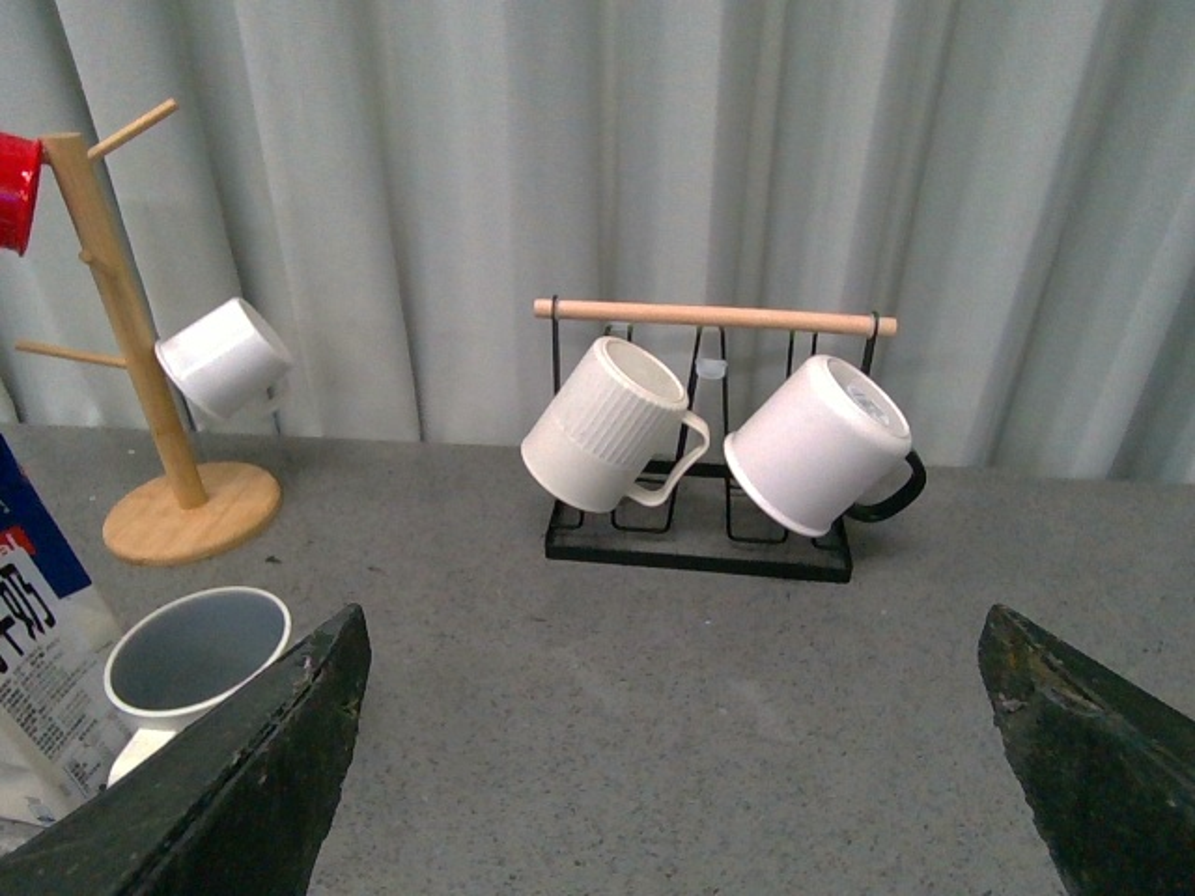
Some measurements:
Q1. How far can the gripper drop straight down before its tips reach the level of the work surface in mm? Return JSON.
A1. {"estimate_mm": 281}

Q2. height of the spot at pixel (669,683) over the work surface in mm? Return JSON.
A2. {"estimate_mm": 0}

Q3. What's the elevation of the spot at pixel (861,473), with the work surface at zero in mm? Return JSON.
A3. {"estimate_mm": 108}

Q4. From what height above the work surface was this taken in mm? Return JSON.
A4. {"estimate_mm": 352}

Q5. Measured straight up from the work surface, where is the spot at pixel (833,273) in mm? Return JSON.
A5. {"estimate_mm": 169}

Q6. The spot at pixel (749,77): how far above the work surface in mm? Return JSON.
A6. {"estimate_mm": 314}

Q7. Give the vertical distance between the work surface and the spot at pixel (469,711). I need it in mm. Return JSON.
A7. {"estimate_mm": 0}

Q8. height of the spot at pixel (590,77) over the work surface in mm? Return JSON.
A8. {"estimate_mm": 313}

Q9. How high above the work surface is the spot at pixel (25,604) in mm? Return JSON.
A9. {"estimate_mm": 131}

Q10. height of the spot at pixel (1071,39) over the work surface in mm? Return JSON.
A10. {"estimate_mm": 340}

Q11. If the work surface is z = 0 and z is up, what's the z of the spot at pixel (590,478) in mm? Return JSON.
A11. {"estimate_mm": 85}

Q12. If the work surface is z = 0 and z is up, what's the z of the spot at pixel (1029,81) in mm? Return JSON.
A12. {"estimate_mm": 314}

